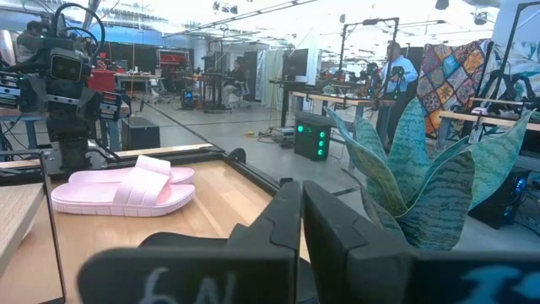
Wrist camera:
am i right that the surface at (240,214) is further from camera than the surface at (142,16)
(A) No (B) Yes
(A) No
am i right that the surface at (140,126) is further from camera than the surface at (271,92)
(A) Yes (B) No
(B) No
am i right that the surface at (393,207) is further from camera than the surface at (283,98)
(A) No (B) Yes
(A) No
Find the depth of the surface at (427,22).
(A) 2.53 m (B) 3.70 m
(B) 3.70 m
Measure the surface at (140,126) to the surface at (142,16), straight line.
(A) 0.69 m (B) 3.07 m (C) 1.45 m
(B) 3.07 m
Find the distance between the surface at (271,92) and the surface at (283,98).
(A) 1.04 m (B) 0.46 m (C) 0.70 m
(C) 0.70 m
Checking: how far is the surface at (393,207) from the surface at (240,214)?
(A) 0.32 m (B) 0.47 m (C) 0.99 m (D) 0.68 m
(A) 0.32 m
